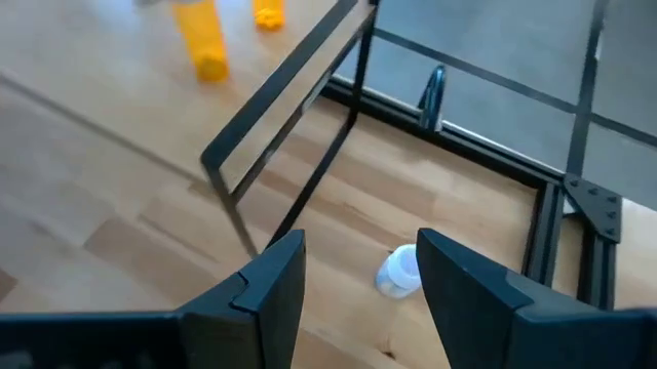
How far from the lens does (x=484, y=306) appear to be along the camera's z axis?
6.8 cm

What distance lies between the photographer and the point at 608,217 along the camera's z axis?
336 mm

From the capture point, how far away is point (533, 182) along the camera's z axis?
1.210 ft

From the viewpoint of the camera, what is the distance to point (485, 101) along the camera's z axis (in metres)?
1.549

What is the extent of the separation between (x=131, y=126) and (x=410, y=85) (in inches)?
59.26

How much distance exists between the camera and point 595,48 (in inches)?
72.50

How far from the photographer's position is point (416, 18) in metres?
1.820

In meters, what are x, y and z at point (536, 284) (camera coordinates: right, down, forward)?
(0.042, 0.021, 0.070)

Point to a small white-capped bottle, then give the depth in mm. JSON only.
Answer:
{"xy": [398, 274], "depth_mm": 256}

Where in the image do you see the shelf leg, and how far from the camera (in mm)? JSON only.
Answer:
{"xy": [307, 195], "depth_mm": 344}

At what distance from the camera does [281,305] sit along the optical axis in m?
0.073

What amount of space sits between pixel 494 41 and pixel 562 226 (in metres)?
1.773

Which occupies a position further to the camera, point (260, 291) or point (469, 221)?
point (469, 221)

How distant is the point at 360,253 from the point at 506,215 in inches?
6.55

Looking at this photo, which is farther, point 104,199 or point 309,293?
point 104,199

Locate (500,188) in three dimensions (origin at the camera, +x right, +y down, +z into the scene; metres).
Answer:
(0.185, 0.003, 0.372)

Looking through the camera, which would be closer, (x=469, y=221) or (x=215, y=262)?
(x=215, y=262)

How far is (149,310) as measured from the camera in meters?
0.276

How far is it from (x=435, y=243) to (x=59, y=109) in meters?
0.231
